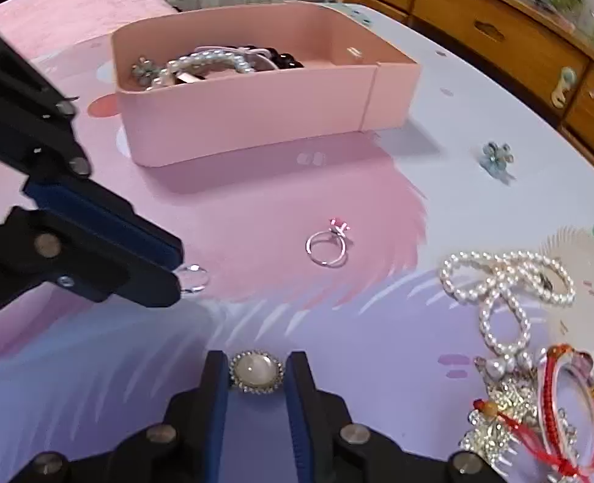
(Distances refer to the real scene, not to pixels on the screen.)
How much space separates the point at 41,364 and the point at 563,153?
1.340 ft

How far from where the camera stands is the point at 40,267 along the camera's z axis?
0.079 meters

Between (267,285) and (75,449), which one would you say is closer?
(75,449)

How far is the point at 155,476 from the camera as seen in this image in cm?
6.2

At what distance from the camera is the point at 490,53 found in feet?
2.312

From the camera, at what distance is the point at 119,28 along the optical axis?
0.694 ft

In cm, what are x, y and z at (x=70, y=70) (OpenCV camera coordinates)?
(-19.5, -15.7, 26.2)

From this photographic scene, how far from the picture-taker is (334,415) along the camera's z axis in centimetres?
8.5

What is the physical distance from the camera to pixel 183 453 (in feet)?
0.232

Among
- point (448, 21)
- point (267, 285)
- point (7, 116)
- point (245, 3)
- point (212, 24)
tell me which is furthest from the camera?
point (245, 3)

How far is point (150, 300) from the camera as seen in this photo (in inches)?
4.70

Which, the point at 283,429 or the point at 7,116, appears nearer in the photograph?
the point at 7,116

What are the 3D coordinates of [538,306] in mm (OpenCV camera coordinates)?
(127, 31, 165)

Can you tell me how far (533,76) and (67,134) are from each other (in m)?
0.858

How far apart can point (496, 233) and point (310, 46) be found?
0.212 m

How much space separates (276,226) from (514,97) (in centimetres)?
33.2

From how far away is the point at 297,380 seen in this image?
0.329 ft

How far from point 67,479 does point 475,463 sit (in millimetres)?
89

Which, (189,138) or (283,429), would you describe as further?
(189,138)

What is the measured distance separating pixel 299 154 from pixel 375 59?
0.104 m

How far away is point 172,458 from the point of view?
0.225 ft

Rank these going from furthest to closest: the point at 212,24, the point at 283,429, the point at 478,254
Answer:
the point at 212,24
the point at 478,254
the point at 283,429

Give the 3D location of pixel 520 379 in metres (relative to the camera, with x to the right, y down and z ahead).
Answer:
(0.101, 0.058, 0.136)
